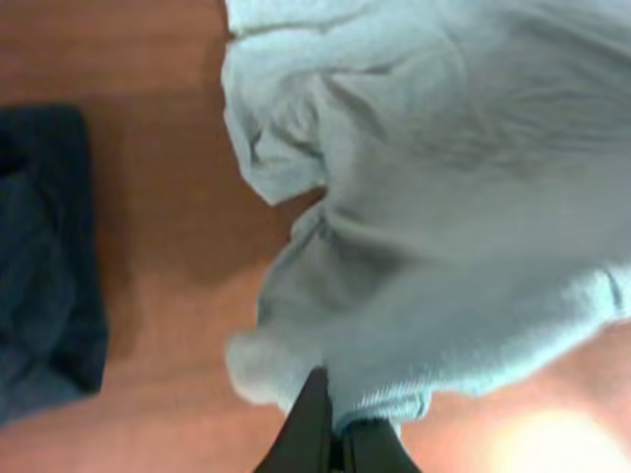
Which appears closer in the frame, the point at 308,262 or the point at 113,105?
the point at 308,262

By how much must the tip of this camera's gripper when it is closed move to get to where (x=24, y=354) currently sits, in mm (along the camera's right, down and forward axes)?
(-191, 42, 188)

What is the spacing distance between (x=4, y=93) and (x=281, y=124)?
232 millimetres

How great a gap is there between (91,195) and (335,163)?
0.202 metres

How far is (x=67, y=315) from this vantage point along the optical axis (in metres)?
0.313

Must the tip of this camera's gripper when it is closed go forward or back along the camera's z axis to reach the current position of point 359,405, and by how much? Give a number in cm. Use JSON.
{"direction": "back", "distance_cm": 2.3}

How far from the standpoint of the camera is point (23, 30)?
0.376m

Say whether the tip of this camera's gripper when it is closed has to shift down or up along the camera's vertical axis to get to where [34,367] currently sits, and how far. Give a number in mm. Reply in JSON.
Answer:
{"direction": "down", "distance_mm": 51}

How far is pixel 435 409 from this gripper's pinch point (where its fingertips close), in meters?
0.297

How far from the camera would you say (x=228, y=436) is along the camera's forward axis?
34.5 cm

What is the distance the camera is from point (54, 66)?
374 mm

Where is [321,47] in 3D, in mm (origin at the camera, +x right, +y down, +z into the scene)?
(6, -167, 377)

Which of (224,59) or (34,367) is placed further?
(224,59)

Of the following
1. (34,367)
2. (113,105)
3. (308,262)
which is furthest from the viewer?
(113,105)

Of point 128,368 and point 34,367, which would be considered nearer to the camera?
point 34,367

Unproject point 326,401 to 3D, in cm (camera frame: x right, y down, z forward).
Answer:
(0.2, 2.9, 7.6)

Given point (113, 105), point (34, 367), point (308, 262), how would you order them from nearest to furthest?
point (34, 367) < point (308, 262) < point (113, 105)

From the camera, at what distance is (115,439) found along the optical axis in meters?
0.342

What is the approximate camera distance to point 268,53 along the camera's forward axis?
37.5 cm

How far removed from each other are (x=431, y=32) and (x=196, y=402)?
1.248 feet

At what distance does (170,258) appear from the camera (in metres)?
0.359

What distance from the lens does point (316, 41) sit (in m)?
0.377

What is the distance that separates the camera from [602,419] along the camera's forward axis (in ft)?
1.169

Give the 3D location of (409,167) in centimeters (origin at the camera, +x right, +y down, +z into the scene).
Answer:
(8.1, -5.9, 36.2)

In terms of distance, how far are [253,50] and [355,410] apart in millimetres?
362

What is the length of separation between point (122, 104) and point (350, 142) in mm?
196
